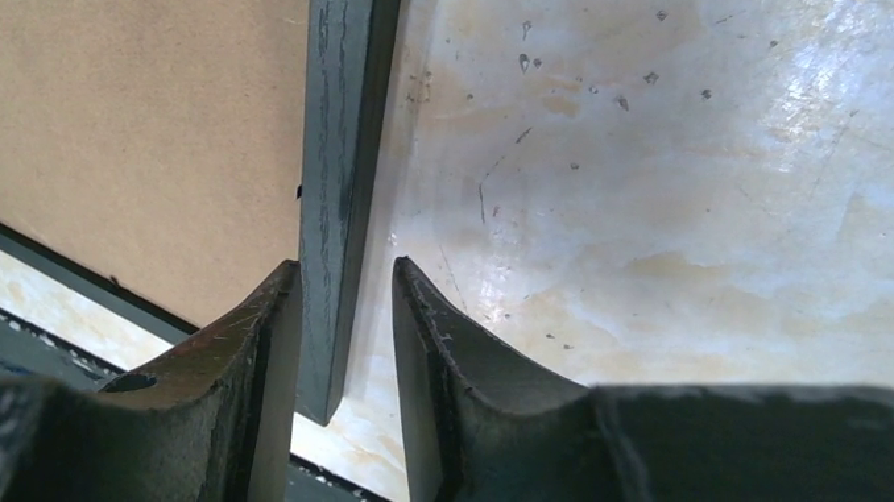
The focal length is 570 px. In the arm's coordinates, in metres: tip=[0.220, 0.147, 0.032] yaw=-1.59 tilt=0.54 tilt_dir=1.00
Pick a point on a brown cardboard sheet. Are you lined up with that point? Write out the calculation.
Brown cardboard sheet: at (56, 11)
Where the gripper would land: (382, 222)
Offset right in the image ~ -0.102 m
Offset up in the image ~ 0.049 m
Image right, in the arm's axes = (cos(yaw), sin(yaw)) = (cos(-1.59), sin(-1.59)) = (-0.019, -1.000)
Image up, in the arm's axes = (-sin(yaw), cos(yaw)) = (1.000, -0.019)
Move = offset right * image right + offset up * image up = -0.102 * (-0.019, -1.000) + 0.049 * (1.000, -0.019) = (0.051, 0.101) m
Goal = tip + move = (0.220, 0.147) + (0.051, 0.101) = (0.271, 0.248) m
Length of the move = sqrt(0.051**2 + 0.101**2) = 0.113 m
Lined up (within 0.02 m)? 0.113 >= 0.02, so no
